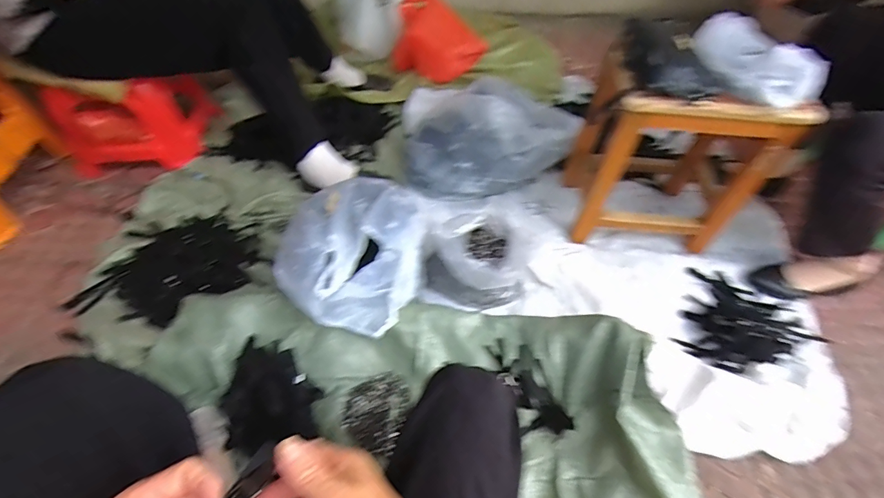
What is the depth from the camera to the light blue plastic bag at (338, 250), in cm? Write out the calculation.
Opposite edges: (360, 176), (360, 334)
True size parallel to the image plane ≈ 31.7 cm
Size in pixels = 334 − 176 = 158 px
Focal length ≈ 410 px
Distance from the camera = focal length × true size / size in pixels = 410 × 31.7 / 158 = 82.3 cm
